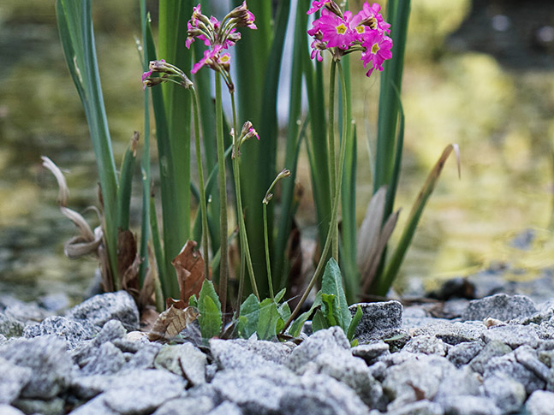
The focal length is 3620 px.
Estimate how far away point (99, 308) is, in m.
2.34
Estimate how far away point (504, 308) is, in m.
2.41
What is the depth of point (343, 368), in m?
2.15
